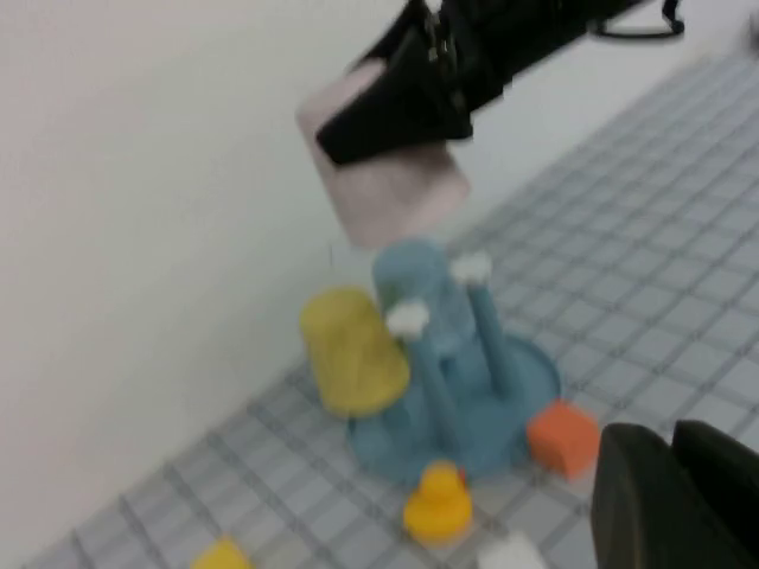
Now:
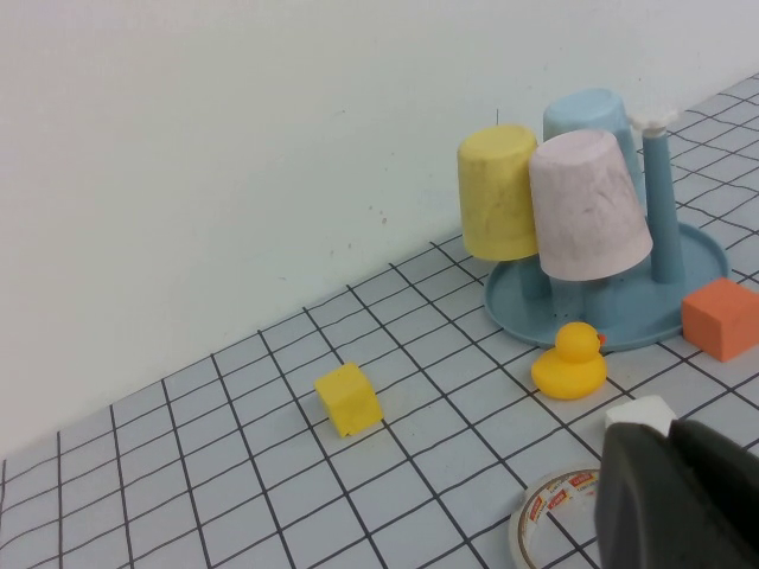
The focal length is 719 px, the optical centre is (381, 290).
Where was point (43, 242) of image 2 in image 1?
out of view
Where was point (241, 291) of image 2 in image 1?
[96, 460]
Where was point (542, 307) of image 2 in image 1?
[401, 435]
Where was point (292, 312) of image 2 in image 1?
[154, 467]
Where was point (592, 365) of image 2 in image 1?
[457, 501]
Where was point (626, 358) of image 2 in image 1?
[484, 487]
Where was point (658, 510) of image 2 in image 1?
on the gripper
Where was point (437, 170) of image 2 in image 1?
[284, 302]
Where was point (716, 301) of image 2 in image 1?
[552, 427]
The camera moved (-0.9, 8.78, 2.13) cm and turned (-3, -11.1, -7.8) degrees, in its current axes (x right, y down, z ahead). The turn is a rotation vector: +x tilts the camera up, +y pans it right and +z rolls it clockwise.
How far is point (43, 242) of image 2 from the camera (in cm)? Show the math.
Same point in image 1: out of view, so can't triangulate
Depth ≈ 57.0 cm
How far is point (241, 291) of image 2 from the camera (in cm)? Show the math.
Same point in image 1: (96, 460)
Lens distortion: small
With the camera's turn undone = (96, 460) rotated by (3, 11.1, 7.8) degrees = (233, 384)
Shift in y = 384 − 291 = 93 px
Pixels from centre = 384 − 290 = 94 px
Depth = (focal length × move down − pixels from centre × move ahead) / shift = (719 × 8.78 − 94 × 2.13) / 93 = (6312.82 − 200.22) / 93 = 6112.6 / 93 = 65.7 cm
